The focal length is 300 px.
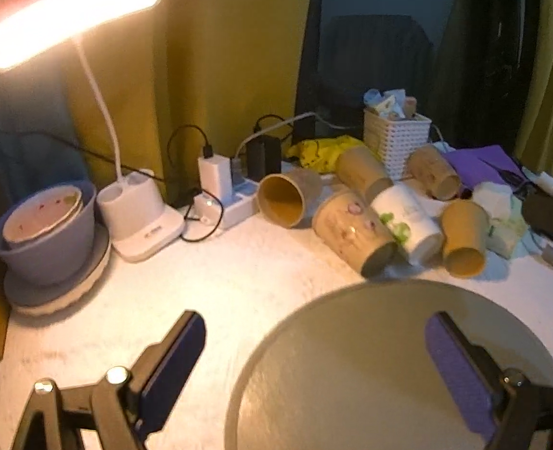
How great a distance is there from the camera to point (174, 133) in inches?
14.07

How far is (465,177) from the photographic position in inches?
17.38

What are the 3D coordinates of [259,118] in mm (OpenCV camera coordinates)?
(-27, -154, 407)

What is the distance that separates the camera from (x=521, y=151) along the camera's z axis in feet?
2.520

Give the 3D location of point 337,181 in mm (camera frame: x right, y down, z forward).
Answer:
(99, -72, 476)

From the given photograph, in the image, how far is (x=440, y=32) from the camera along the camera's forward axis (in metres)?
0.671

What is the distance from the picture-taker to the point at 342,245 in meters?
0.300

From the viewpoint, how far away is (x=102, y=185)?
357mm

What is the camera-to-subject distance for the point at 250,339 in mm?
248

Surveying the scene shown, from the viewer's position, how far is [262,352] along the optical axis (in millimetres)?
233

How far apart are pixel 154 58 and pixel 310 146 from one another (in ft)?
0.919

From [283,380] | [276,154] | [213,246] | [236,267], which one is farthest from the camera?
[276,154]

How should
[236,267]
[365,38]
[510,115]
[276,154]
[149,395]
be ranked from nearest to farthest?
[149,395], [236,267], [276,154], [365,38], [510,115]

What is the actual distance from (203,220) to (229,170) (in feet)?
0.254

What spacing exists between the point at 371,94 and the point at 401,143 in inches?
4.29

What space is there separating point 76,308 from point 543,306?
0.541 m

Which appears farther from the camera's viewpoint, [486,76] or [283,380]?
[486,76]

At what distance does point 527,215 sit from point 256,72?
379 mm

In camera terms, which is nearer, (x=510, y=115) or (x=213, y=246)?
(x=213, y=246)

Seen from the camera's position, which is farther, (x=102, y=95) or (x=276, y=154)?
(x=276, y=154)

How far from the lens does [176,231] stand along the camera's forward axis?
37.2 centimetres

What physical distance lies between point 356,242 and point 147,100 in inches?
11.88

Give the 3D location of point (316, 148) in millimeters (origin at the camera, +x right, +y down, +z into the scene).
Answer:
(63, -124, 461)
